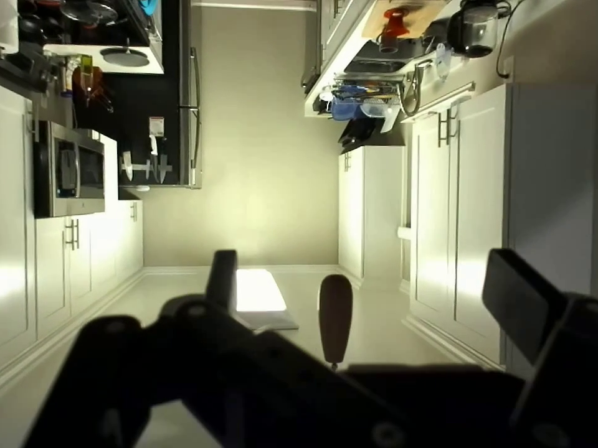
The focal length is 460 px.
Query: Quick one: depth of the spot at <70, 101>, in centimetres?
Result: Looking through the camera, the spot at <70, 101> is about 311.3 centimetres away.
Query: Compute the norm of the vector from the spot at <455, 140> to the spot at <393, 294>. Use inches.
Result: Going straight from the spot at <455, 140> to the spot at <393, 294> covers 63.8 inches.
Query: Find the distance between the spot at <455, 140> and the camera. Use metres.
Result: Measured from the camera, the spot at <455, 140> is 2.332 metres away.
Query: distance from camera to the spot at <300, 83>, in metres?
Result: The z-distance from the camera to the spot at <300, 83> is 4.352 metres.
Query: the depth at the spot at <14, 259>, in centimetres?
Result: The camera sees the spot at <14, 259> at a depth of 170.1 centimetres.
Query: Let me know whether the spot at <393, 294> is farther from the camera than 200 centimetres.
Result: yes
